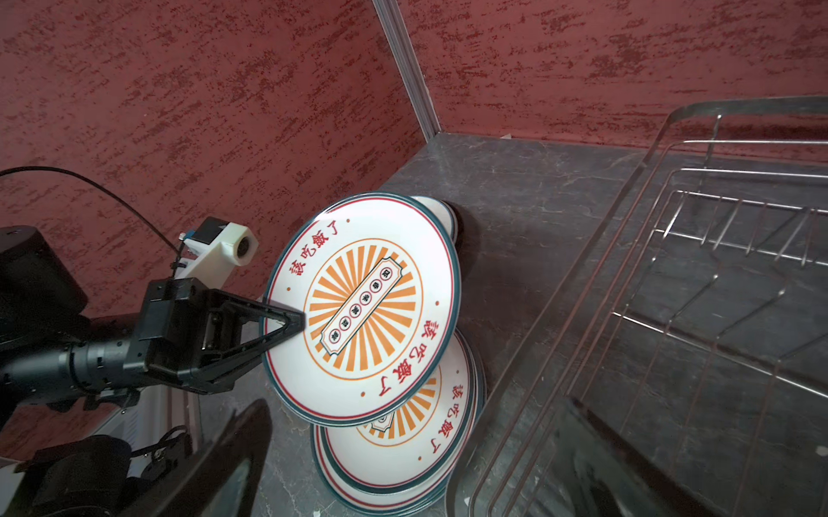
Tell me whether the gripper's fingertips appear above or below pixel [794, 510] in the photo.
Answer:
above
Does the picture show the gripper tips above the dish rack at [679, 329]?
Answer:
no
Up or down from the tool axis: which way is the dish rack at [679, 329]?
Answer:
down
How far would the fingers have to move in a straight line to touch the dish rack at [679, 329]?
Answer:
30.3 centimeters
